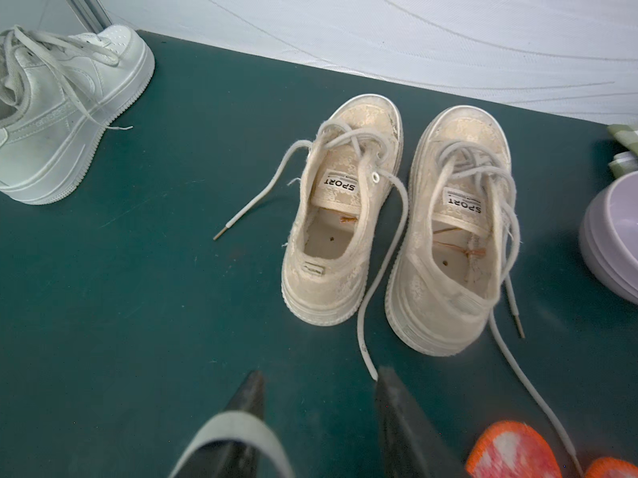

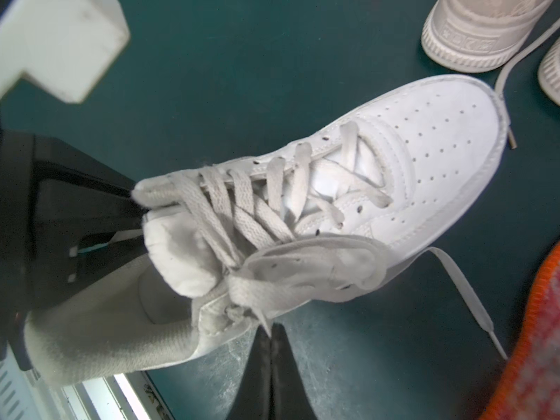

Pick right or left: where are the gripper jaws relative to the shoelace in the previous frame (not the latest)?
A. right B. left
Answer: A
